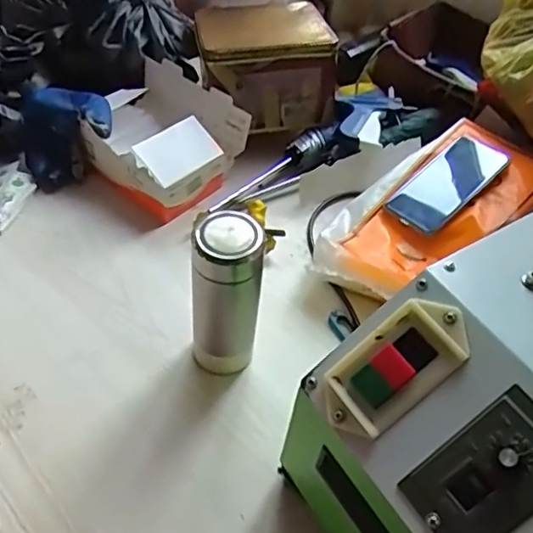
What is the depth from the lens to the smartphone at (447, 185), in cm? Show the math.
Opposite edges: (403, 222), (488, 145)
Actual size across the view ≈ 14.6 cm
Size in pixels = √((488 − 403)² + (222 − 145)²) = 115 px
Focal length ≈ 570 px
Distance from the camera = focal length × actual size ÷ size in pixels = 570 × 14.6 ÷ 115 = 72.4 cm
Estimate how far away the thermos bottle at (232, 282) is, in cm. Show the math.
Opposite edges: (229, 210), (222, 374)
Actual size across the view ≈ 15.7 cm
Size in pixels = √((229 − 222)² + (374 − 210)²) = 164 px
Distance from the camera = focal length × actual size ÷ size in pixels = 570 × 15.7 ÷ 164 = 54.6 cm
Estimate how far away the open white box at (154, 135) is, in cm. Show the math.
Opposite edges: (81, 120), (189, 209)
Actual size across the view ≈ 18.8 cm
Size in pixels = √((189 − 81)² + (209 − 120)²) = 140 px
Distance from the camera = focal length × actual size ÷ size in pixels = 570 × 18.8 ÷ 140 = 76.5 cm
